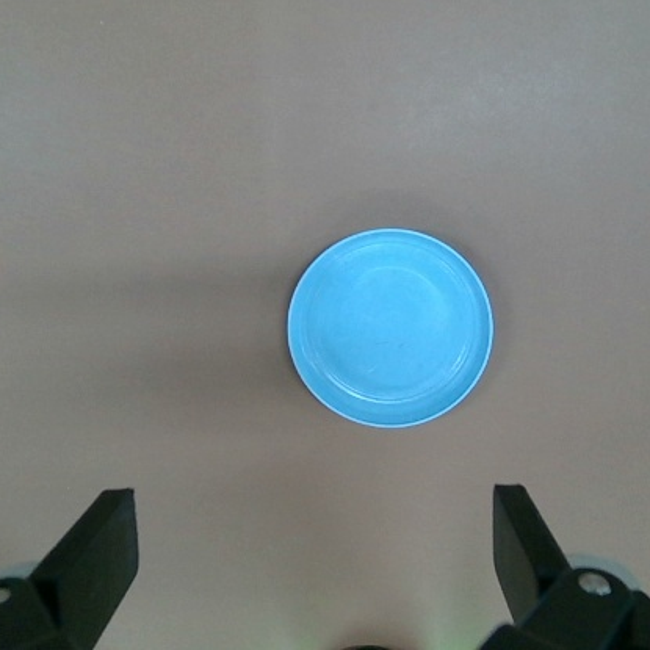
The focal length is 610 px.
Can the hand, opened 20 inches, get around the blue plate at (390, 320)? yes
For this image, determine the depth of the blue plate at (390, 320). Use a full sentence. Measured from the camera, the blue plate at (390, 320) is 23.7 inches away.
